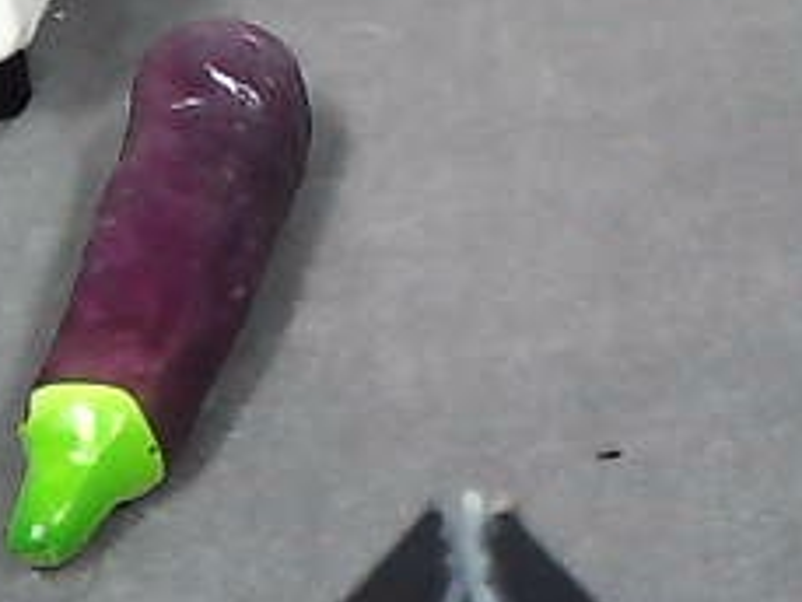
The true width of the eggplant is 3.5 cm.
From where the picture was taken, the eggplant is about 34.5 cm away.
